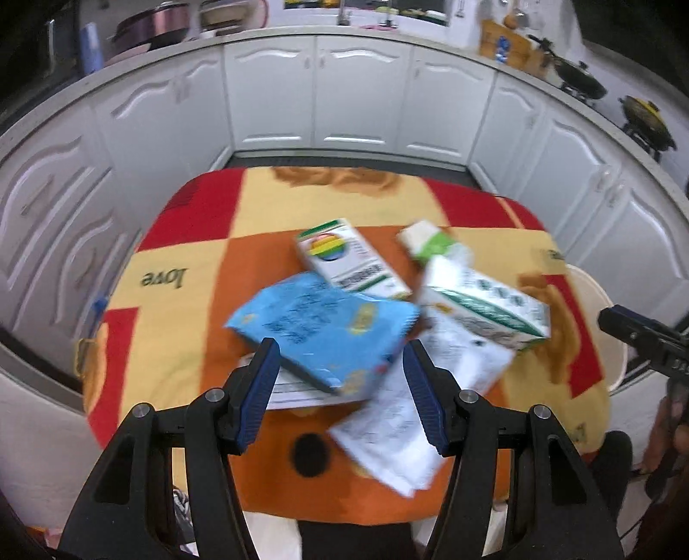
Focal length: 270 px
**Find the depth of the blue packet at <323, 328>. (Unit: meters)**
It's roughly 0.168 meters from the lens.

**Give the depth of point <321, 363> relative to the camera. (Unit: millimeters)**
That's 152 millimeters.

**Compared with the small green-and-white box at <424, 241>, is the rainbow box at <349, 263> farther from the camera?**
No.

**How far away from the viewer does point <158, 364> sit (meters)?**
I'd say 0.180 meters.

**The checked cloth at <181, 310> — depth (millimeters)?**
Depth: 213 millimeters.

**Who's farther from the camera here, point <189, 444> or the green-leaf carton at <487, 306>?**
Looks like the green-leaf carton at <487, 306>.

